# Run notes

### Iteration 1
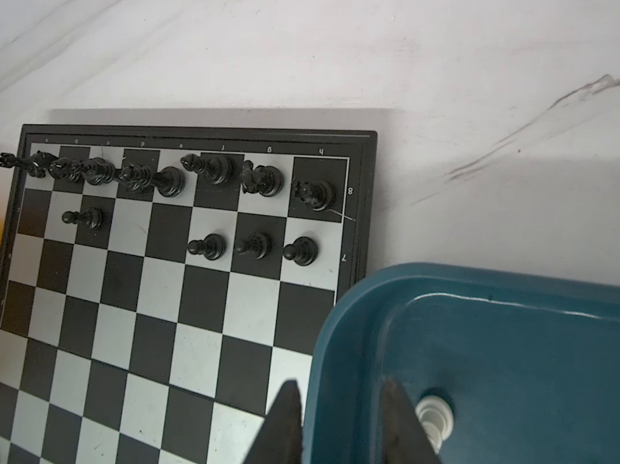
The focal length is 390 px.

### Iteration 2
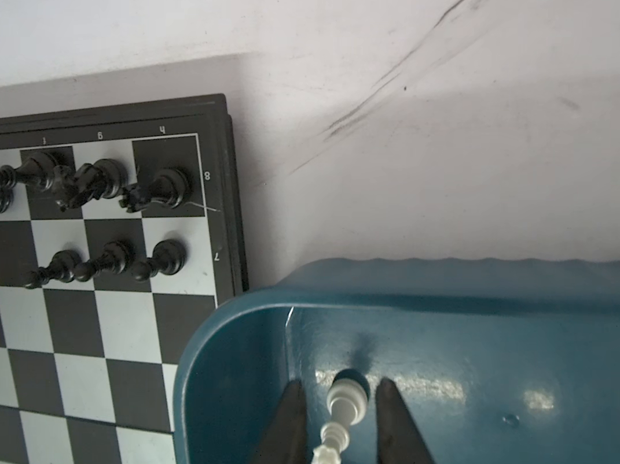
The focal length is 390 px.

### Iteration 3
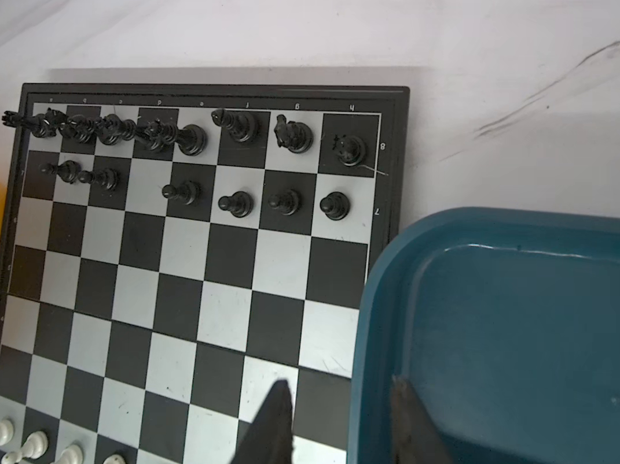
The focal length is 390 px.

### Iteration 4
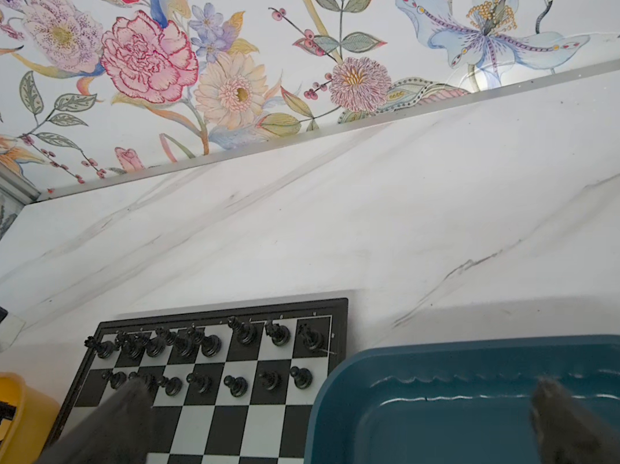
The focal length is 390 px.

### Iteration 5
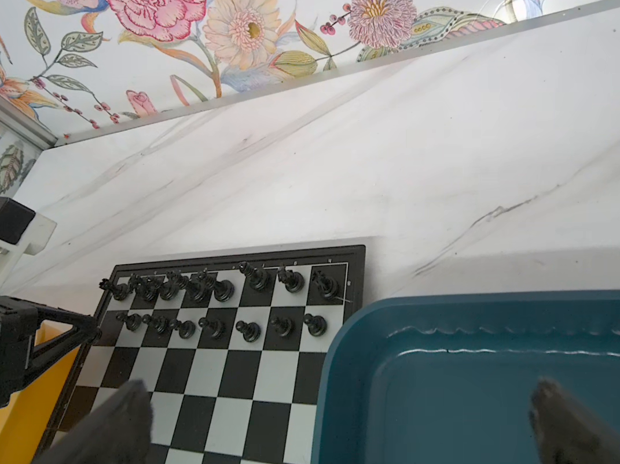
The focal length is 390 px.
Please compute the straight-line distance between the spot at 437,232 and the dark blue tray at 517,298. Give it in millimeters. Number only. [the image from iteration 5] 120
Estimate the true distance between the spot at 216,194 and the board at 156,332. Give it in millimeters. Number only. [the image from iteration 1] 95
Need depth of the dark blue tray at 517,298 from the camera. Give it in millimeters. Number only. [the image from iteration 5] 232
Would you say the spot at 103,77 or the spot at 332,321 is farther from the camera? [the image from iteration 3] spot at 103,77
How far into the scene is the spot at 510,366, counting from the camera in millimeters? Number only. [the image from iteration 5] 275
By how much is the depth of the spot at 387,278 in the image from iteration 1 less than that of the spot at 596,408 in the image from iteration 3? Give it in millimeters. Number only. 35
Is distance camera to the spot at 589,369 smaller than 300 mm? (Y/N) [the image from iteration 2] Y
